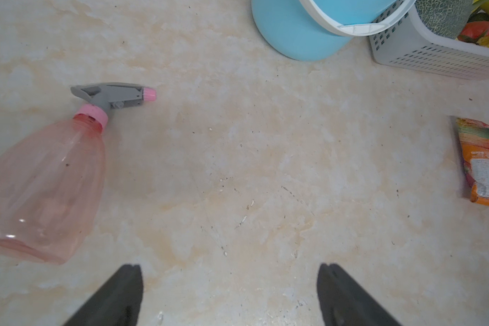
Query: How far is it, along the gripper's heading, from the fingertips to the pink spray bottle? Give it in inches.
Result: 2.7 inches
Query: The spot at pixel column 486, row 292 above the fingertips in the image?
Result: No
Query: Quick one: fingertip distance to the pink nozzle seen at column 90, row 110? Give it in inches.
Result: 8.6 inches
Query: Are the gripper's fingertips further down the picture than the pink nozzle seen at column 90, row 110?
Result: Yes
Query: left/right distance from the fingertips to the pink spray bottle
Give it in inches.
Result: Left: 5.6 inches
